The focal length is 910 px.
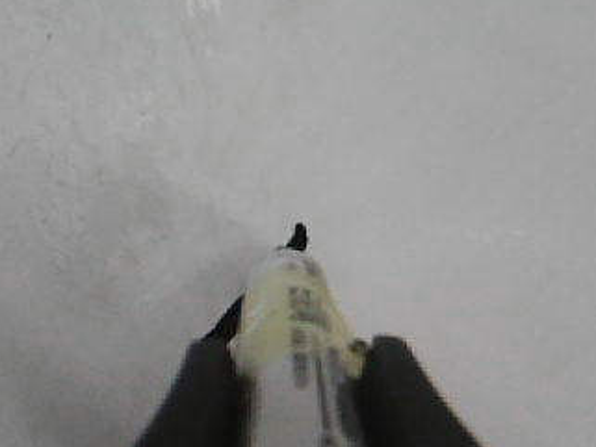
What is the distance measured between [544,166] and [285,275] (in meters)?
0.06

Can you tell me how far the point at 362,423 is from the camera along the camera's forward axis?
0.317ft

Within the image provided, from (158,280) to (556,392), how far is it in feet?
0.30

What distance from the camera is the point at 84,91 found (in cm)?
21.6

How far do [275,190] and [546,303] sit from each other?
0.06 metres

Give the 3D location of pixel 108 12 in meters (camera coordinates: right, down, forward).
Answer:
(-0.044, -0.050, 0.211)

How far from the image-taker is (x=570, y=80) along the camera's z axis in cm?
17.4

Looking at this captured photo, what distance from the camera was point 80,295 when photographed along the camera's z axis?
0.726 ft

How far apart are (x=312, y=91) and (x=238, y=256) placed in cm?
4.1

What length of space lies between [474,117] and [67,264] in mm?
104

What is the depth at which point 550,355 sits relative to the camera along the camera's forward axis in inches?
7.12

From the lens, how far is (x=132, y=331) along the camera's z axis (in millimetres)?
217

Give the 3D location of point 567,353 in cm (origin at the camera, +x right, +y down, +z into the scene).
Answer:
(5.2, 2.5, 17.9)

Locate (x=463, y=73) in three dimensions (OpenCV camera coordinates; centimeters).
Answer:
(3.3, -3.0, 18.1)

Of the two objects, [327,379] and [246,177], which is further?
[246,177]

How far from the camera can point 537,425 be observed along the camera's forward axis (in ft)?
0.60

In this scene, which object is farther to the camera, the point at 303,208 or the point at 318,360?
the point at 303,208

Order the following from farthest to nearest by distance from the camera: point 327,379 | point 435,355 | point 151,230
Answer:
point 151,230
point 435,355
point 327,379

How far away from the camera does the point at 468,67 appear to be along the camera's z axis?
0.18 metres

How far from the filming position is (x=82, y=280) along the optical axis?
0.22 meters

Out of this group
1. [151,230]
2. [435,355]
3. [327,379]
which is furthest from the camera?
[151,230]

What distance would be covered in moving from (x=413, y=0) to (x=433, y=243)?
0.165 ft
